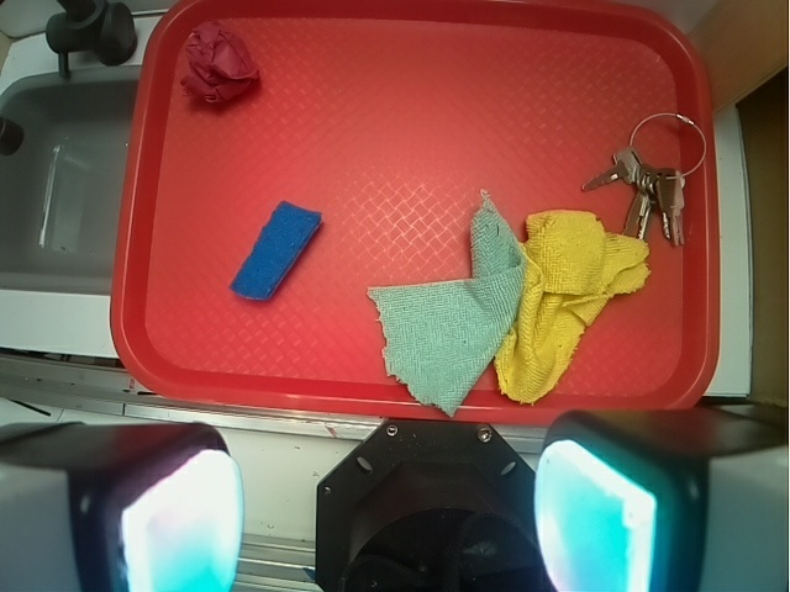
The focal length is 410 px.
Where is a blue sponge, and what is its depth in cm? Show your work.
Pixel: (277, 250)
Edges: (244, 298), (304, 208)
Size in pixels = √((304 − 244)² + (298 − 208)²) = 108 px
Actual size ≈ 6.9 cm
Distance from the camera = focal length × actual size ÷ size in pixels = 410 × 6.9 ÷ 108 = 26.2 cm
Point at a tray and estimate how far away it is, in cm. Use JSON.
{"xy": [406, 74], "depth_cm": 28.5}
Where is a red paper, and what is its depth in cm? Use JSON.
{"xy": [219, 63], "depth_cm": 25.1}
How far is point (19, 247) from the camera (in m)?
0.298
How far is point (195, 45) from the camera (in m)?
0.251
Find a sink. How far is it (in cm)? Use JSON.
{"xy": [56, 185], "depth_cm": 30.4}
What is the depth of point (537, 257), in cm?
25.3
